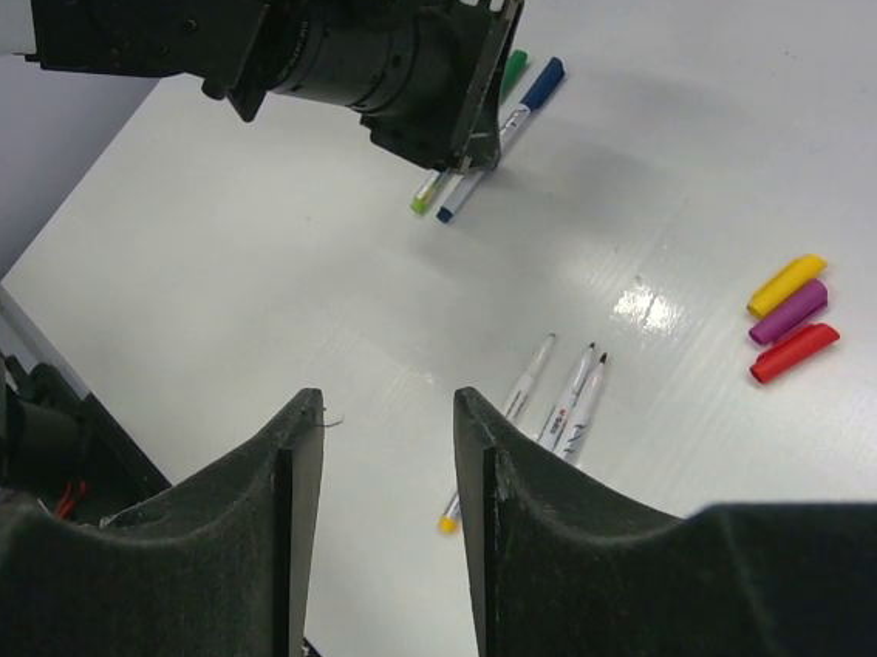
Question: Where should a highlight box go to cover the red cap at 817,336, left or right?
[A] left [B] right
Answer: [B]

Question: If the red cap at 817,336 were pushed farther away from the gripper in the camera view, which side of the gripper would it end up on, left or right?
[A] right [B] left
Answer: [A]

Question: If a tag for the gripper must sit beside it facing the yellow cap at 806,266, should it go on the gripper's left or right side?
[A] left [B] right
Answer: [B]

